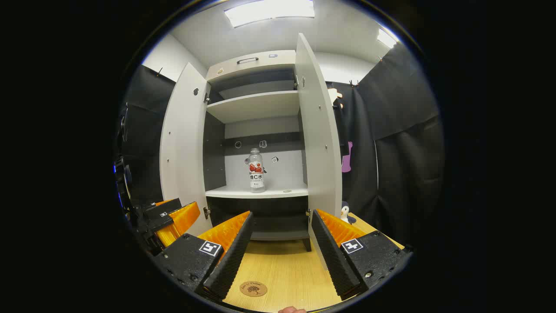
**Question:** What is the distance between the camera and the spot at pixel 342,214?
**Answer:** 51.0 cm

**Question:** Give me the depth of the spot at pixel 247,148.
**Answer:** 82.2 cm

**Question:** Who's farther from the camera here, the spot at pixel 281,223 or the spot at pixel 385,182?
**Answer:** the spot at pixel 385,182

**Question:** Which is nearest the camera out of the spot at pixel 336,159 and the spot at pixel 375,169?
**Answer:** the spot at pixel 336,159

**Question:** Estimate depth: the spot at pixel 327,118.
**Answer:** 22.1 cm

